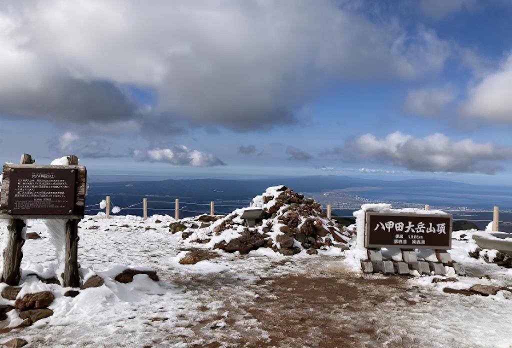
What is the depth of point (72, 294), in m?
6.053
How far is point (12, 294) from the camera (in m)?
5.742
